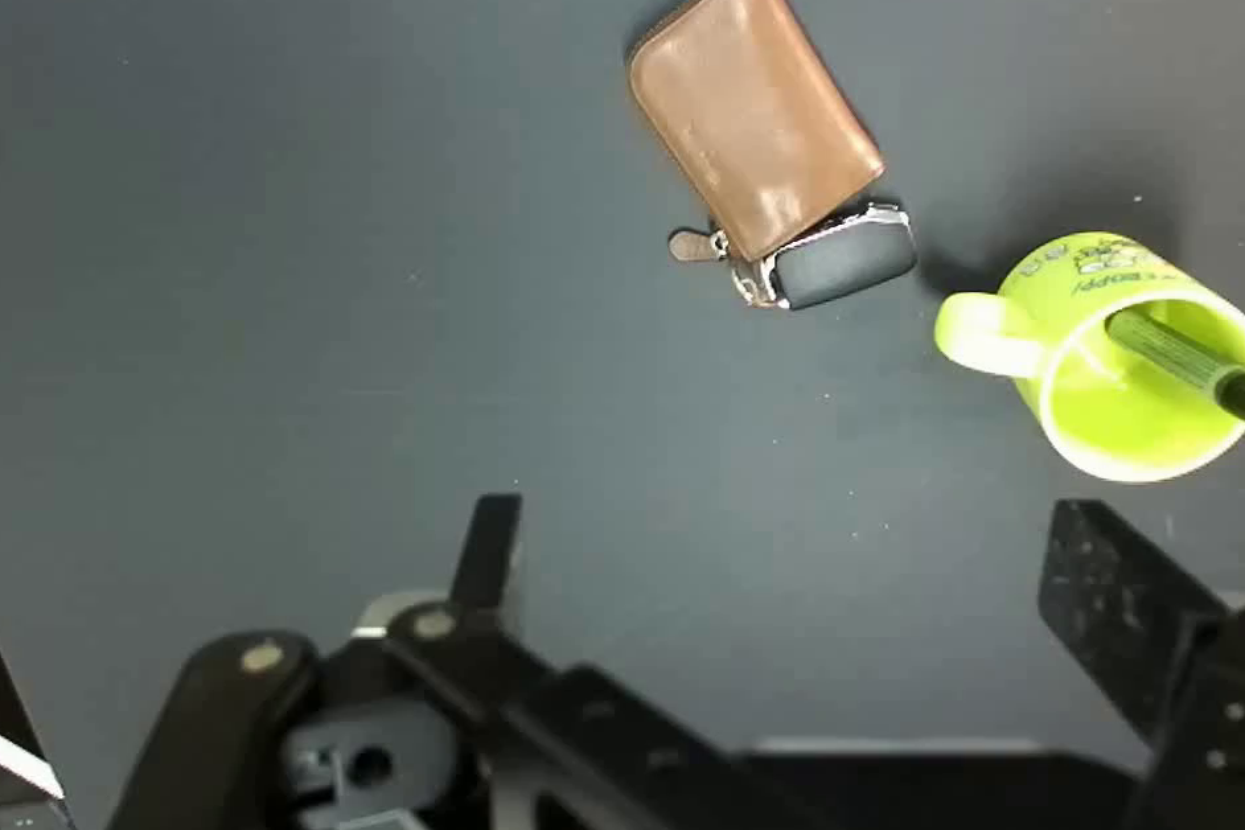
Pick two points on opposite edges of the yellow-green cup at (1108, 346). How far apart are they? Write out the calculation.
Actual size ~ 12.1 cm
Edges: (1016, 267), (1226, 448)
Size in the image = sqrt((1226 - 1016)**2 + (448 - 267)**2) = 277 px
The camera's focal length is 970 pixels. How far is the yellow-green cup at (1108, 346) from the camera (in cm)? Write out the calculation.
Depth = focal length * actual size / size in the image = 970 * 12.1 / 277 = 42.4 cm
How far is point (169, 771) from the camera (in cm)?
9.0
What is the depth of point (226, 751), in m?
0.092
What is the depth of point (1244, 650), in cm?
11.0
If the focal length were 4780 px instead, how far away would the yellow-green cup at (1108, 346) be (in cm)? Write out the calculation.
Depth = focal length * actual size / size in the image = 4780 * 12.1 / 277 = 208.8 cm
